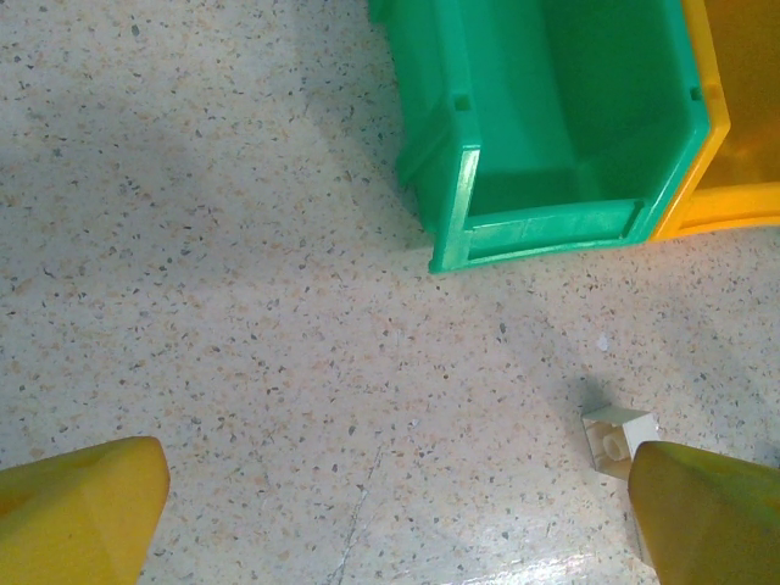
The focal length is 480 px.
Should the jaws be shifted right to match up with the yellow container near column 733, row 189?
Yes.
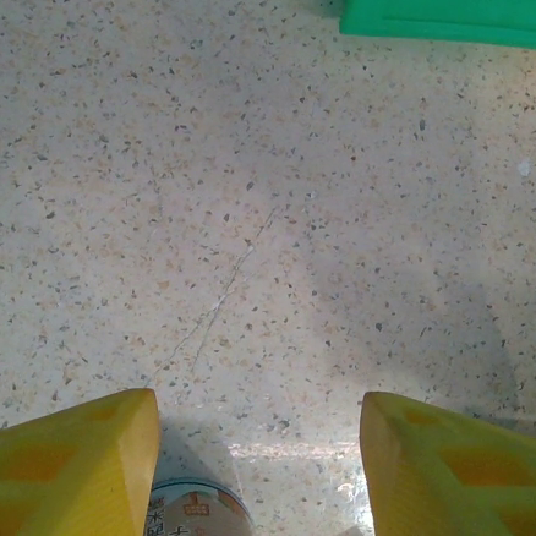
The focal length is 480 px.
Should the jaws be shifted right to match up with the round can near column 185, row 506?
No.
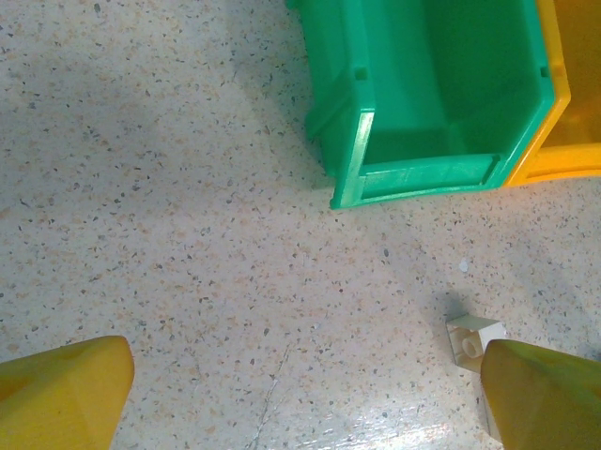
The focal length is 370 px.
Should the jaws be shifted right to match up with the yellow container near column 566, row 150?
Yes.
